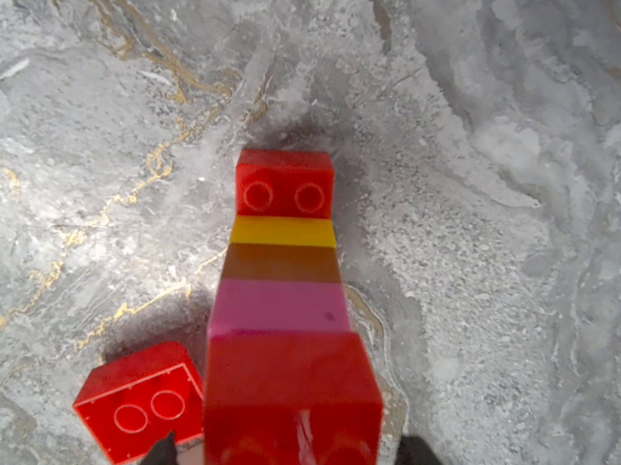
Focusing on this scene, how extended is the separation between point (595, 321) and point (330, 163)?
13.3cm

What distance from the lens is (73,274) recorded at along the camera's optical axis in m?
0.182

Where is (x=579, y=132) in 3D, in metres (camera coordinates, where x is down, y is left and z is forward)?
(-0.034, -0.096, 0.170)

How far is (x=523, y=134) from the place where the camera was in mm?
169

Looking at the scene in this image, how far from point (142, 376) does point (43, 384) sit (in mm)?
60

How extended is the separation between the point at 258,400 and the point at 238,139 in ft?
0.329

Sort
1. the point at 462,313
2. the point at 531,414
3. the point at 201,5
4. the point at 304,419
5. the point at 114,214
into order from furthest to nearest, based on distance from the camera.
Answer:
the point at 531,414
the point at 462,313
the point at 114,214
the point at 201,5
the point at 304,419

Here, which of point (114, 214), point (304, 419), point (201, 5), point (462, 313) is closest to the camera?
point (304, 419)

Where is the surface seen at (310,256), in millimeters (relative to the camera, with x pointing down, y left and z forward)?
(6, 0, 129)

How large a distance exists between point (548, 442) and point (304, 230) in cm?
16.7

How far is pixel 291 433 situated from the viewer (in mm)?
85

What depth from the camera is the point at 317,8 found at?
149mm

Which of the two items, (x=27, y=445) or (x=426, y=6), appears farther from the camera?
(x=27, y=445)

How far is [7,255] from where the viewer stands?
17.8 cm

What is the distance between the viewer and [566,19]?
0.155m

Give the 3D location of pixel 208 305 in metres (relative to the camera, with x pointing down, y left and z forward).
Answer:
(0.027, 0.042, 0.190)

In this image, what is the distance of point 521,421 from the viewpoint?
0.222m

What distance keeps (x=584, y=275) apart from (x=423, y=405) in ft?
0.275

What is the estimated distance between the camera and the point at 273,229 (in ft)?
0.457

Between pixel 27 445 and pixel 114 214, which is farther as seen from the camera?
pixel 27 445

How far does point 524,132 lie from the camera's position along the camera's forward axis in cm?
16.9

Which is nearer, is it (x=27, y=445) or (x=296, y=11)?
(x=296, y=11)
